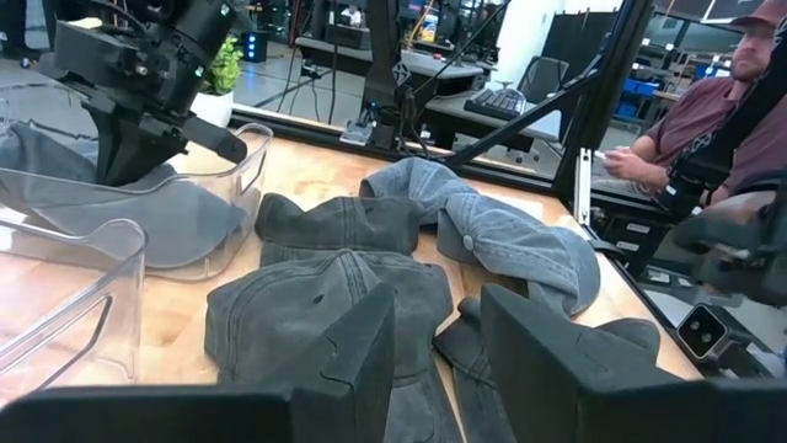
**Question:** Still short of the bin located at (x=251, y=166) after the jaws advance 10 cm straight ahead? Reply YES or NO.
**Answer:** YES

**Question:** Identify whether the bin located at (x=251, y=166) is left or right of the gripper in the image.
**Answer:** left

